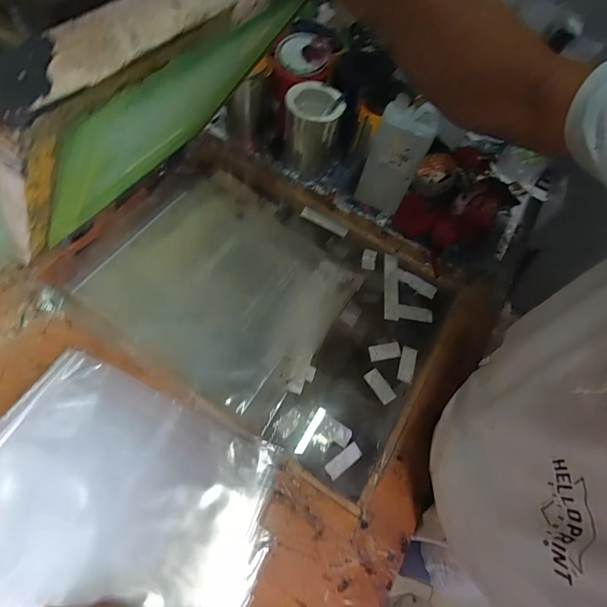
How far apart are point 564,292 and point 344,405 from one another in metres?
0.334

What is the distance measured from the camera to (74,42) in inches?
7.67

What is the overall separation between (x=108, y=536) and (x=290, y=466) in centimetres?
23.8

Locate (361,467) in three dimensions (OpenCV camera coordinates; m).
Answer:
(0.085, 0.239, 0.535)

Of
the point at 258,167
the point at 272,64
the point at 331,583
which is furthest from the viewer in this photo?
the point at 258,167

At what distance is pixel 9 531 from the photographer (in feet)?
1.406

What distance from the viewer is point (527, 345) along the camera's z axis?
0.377 meters

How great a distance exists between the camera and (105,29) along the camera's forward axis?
20.5 cm

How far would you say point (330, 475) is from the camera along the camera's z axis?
1.721ft

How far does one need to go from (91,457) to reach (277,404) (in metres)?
0.257

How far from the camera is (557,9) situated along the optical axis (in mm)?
675

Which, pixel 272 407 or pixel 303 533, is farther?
pixel 272 407

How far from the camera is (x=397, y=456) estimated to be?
1.798ft

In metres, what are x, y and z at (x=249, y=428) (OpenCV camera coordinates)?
(-0.079, 0.184, 0.538)

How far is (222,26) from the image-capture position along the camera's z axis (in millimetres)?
271

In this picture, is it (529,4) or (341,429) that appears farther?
(529,4)

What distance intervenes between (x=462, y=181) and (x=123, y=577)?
87.7 centimetres

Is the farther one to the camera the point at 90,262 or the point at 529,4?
the point at 529,4

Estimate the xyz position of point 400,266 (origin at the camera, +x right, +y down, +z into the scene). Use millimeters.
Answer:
(186, -72, 705)

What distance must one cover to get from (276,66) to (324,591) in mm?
832

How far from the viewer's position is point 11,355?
20.94 inches

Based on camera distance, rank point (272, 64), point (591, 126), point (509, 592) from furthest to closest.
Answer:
point (272, 64), point (591, 126), point (509, 592)

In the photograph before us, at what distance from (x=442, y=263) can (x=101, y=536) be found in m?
0.683
